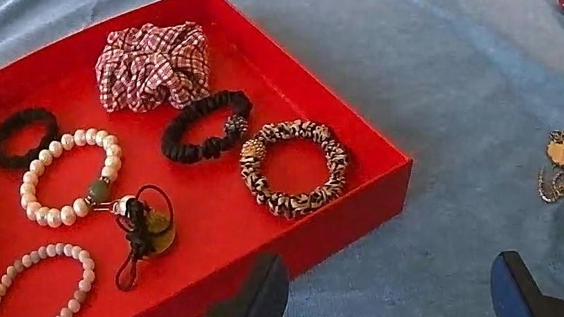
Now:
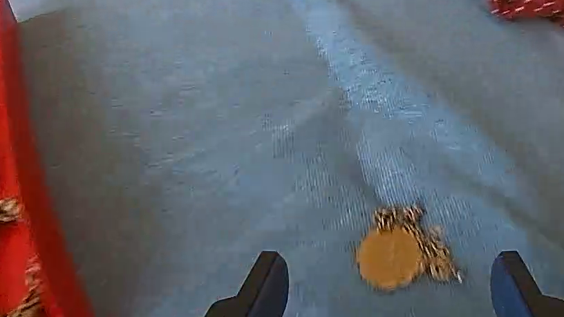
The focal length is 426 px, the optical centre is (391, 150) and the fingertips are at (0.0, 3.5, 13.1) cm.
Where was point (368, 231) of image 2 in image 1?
[549, 141]
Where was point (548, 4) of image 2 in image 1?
out of view
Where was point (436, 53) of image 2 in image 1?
[554, 56]
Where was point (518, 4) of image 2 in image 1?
out of view
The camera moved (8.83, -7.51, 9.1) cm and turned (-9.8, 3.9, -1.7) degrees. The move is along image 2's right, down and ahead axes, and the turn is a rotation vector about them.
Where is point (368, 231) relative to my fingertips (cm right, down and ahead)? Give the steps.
Match in image 1: (549, 141)
Lens distortion: small
Corrected for the turn = (549, 141) rotated by (9.8, -3.9, 1.7) degrees = (520, 72)
Disparity in y = 72 − 231 = -159 px
Pixels from centre = 72 − 150 = -78 px
Depth = (focal length × move down − pixels from centre × move ahead) / disparity = (426 × (-7.51) − (-78) × 9.1) / (-159) = (-3199.26 − (-709.8)) / (-159) = -2489.46 / (-159) = 15.7 cm
Right of the camera = (x − centre x) × depth / focal length = (368 − 391) × 15.7 / 426 = -0.8 cm
Down from the camera = (y − centre y) × depth / focal length = (231 − 150) × 15.7 / 426 = 3.0 cm
Offset = (right, down, depth) − fingertips = (-0.8, 3.0, 15.7) − (0.0, 3.5, 13.1) = (-0.8, -0.5, 2.6) cm
If I closed now, would that point be between the fingertips? no
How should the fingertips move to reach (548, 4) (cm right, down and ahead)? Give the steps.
Match in image 1: out of view, so can't triangulate
Depth ≈ 22.8 cm
Right of the camera ≈ 9.3 cm
Down from the camera ≈ -8.6 cm
Offset = (right, down, depth) − fingertips = (9.3, -8.6, 22.8) − (0.0, 3.5, 13.1) = (9.3, -12.1, 9.7) cm
If I closed now, would that point be between the fingertips? no
